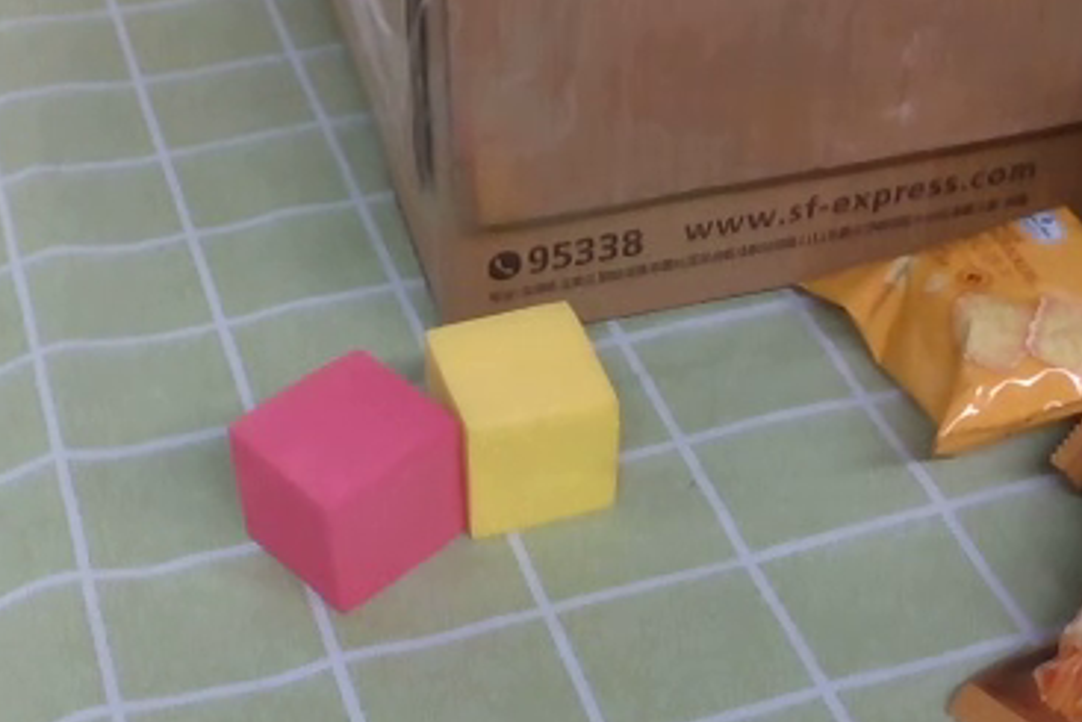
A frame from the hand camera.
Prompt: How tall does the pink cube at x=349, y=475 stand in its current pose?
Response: Its top is 0.039 m up.

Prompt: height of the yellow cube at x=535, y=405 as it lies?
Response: It's 0.038 m tall.

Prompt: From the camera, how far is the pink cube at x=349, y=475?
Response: Roughly 0.387 m from the viewpoint.

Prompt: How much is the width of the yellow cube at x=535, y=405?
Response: Close to 0.035 m.

